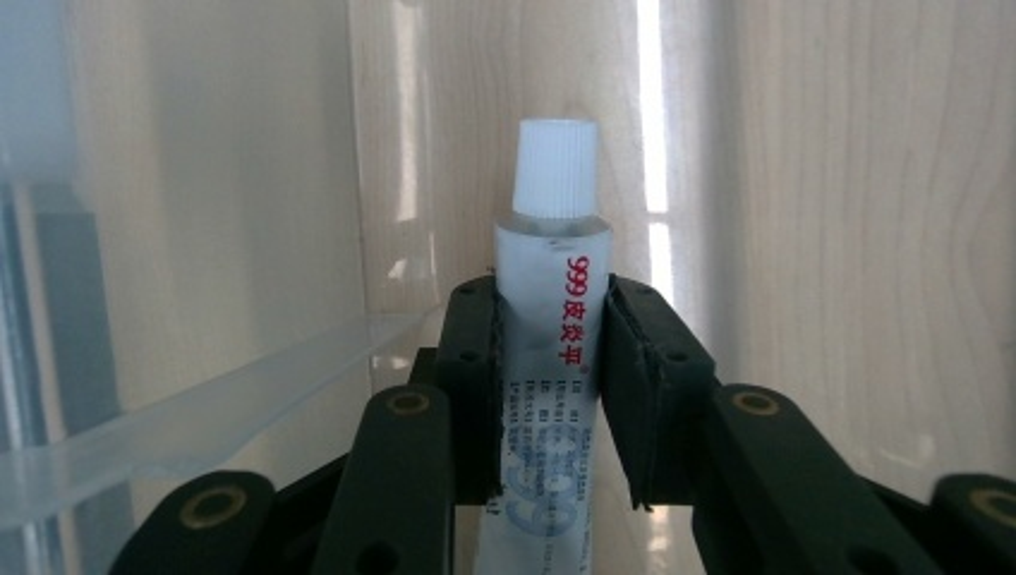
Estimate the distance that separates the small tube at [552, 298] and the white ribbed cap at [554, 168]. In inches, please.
Looks like 0.9 inches.
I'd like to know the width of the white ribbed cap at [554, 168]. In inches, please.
I'd put it at 0.5 inches.
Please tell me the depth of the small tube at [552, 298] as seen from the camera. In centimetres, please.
9.0 centimetres.
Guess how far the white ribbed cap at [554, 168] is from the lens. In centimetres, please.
I'd estimate 8.7 centimetres.
